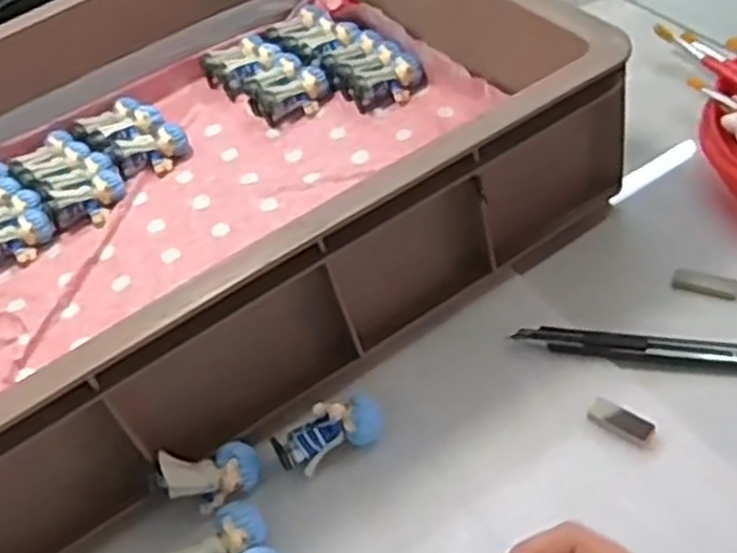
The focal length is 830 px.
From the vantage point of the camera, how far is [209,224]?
25.03 inches

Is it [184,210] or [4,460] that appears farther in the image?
[184,210]

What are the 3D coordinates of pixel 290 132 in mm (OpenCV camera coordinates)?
(-65, -120, 688)

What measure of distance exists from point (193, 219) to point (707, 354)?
0.380m

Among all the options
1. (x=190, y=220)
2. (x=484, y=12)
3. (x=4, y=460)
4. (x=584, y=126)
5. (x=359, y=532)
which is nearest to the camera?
(x=4, y=460)

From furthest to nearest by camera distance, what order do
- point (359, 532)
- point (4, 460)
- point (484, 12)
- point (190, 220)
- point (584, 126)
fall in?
1. point (190, 220)
2. point (484, 12)
3. point (584, 126)
4. point (359, 532)
5. point (4, 460)

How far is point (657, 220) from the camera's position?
558 mm

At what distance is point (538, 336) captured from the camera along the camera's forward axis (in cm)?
49.9

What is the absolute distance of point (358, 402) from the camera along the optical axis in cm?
46.9

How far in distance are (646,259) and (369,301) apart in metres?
0.189

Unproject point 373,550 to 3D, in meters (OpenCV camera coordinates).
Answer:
(0.003, 0.145, 0.443)

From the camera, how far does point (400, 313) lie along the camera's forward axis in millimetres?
507

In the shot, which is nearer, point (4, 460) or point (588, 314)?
point (4, 460)

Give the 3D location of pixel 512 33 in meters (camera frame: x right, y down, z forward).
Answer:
(0.097, -0.164, 0.551)

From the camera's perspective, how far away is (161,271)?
606 millimetres

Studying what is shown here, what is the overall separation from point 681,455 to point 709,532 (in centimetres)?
4.1

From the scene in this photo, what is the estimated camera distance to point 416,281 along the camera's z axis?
1.637ft

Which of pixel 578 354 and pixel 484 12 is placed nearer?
pixel 578 354

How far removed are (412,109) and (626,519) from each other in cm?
37.3

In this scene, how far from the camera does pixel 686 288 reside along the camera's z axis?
51.5cm

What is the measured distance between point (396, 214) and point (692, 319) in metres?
0.192

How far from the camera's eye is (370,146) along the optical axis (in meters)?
0.654

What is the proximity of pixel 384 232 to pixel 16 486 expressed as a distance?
23.0 cm
